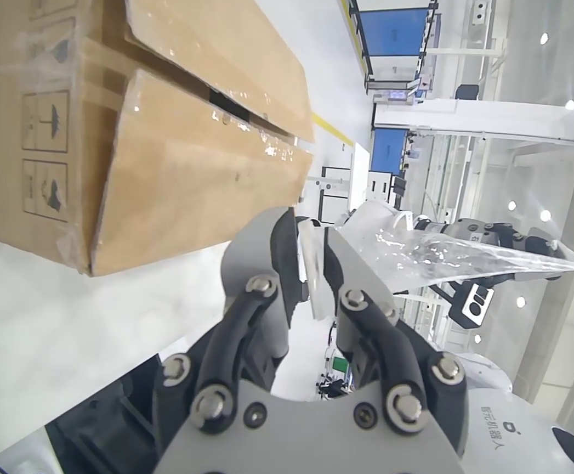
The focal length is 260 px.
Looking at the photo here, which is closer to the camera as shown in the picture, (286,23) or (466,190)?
(286,23)

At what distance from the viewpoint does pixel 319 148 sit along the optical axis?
294.3cm

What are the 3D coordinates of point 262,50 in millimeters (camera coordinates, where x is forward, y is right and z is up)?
(257, -26, 188)

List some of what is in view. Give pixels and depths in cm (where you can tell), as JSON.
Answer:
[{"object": "strip", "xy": [448, 254]}, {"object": "box", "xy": [185, 161], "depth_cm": 18.6}]

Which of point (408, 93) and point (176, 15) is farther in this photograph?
point (408, 93)

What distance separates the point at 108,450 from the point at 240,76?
83.0 centimetres

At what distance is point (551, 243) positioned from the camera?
0.730 ft

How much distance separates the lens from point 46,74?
0.474 feet

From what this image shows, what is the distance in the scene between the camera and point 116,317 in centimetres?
36.2

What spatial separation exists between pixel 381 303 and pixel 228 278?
5.5cm

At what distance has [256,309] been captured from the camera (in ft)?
0.274

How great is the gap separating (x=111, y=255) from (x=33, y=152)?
0.248ft

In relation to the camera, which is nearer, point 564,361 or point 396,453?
point 396,453

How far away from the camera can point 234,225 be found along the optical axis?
0.286 m

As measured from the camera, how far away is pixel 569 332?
4554 millimetres

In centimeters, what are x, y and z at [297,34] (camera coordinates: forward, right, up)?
(196.9, 7.8, 158.4)

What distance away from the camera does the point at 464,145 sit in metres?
6.219

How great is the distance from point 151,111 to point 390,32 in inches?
186.05
